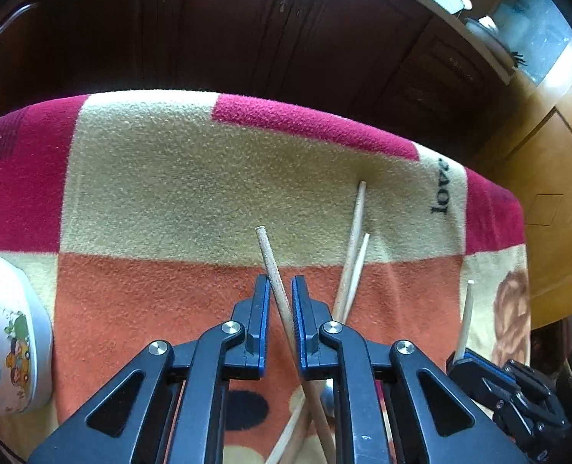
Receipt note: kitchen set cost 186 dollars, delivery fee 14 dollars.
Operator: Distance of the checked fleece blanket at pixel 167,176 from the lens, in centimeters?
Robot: 11.9
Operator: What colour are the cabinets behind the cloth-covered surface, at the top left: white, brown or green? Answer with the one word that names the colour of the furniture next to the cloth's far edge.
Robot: Brown
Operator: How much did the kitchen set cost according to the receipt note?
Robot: The kitchen set cost 186 dollars.
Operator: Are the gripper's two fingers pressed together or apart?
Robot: The two fingers are apart.
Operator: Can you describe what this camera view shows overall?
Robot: A dark two-fingered gripper reaches over a surface covered with a soft cloth patterned in magenta, cream and orange blocks. Several thin, pale sticks are near the gripper, and part of a white container with a colourful printed design shows at the left edge. Dark brown cabinets are in the background.
